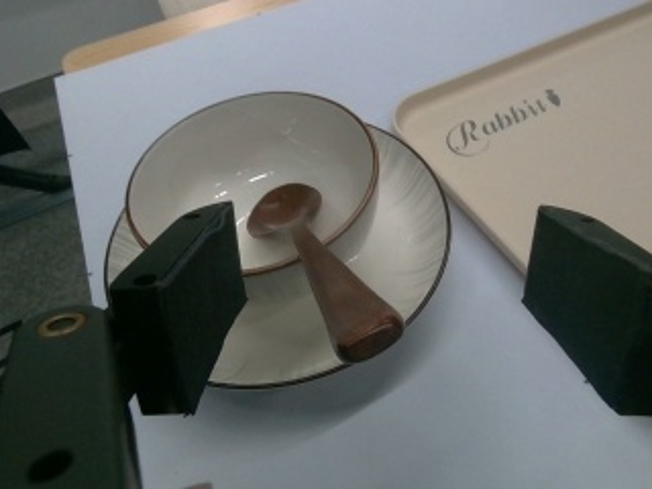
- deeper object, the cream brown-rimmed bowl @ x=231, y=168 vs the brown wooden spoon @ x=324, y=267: cream brown-rimmed bowl
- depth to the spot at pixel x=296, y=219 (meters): 0.23
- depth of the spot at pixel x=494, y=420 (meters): 0.19
